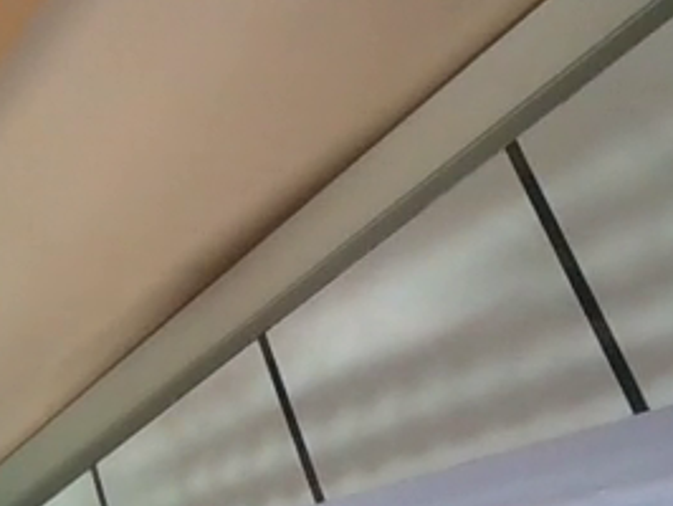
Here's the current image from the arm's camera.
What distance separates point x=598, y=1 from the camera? Looks like 24.7 cm.
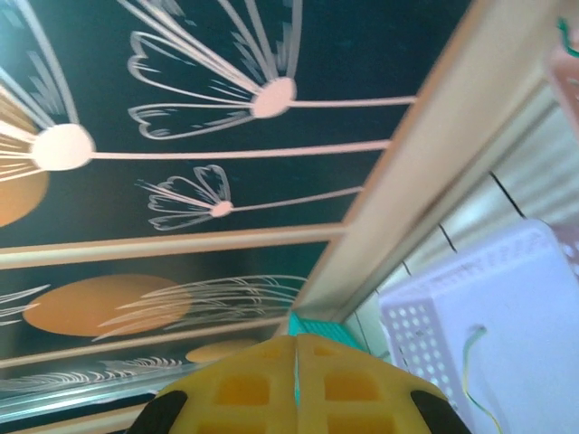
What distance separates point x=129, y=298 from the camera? Looks like 52.6 cm.
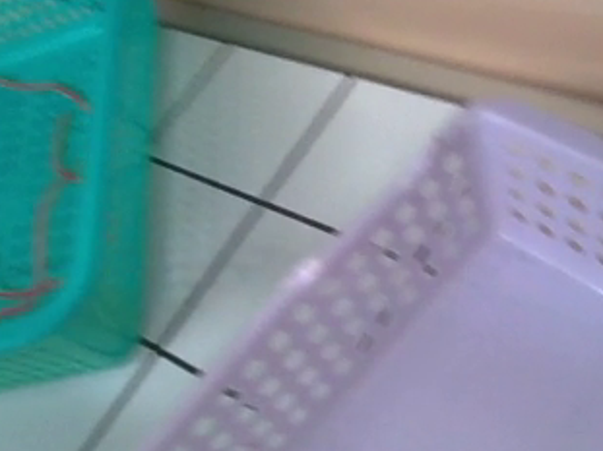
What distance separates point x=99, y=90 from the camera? Looks like 35.8 cm.
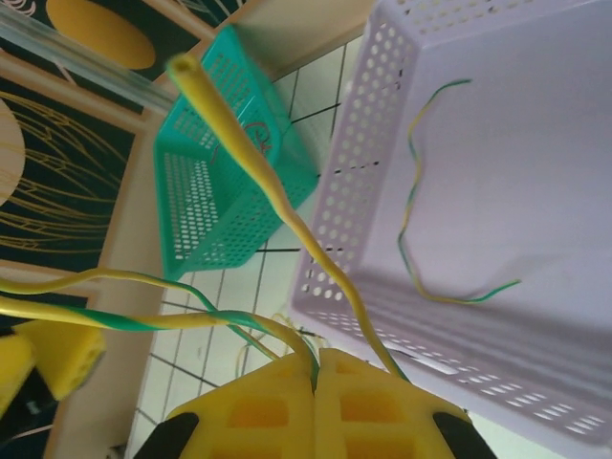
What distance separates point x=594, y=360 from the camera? Looks like 24.4 cm.
